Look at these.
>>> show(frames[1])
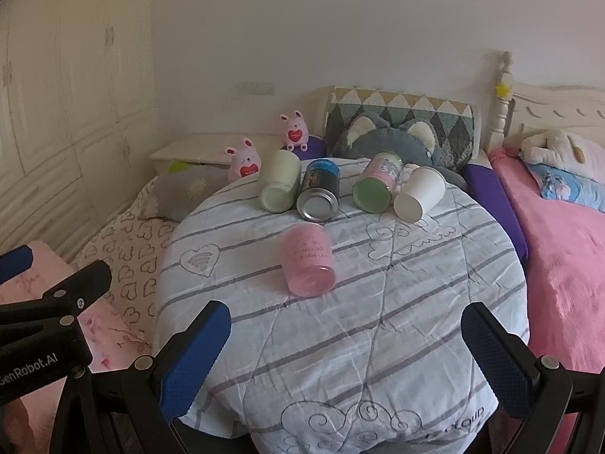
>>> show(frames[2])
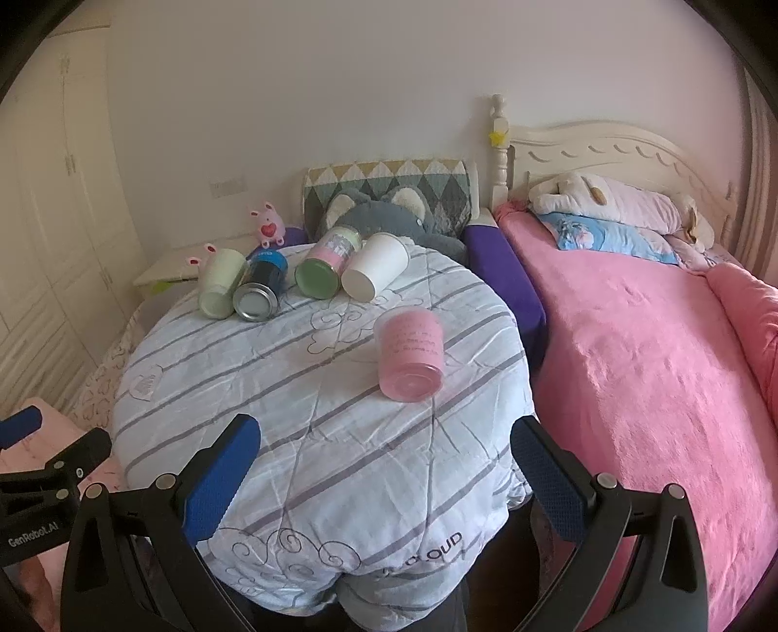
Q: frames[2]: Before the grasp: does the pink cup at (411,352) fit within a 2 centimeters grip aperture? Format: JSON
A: {"estimate": false}
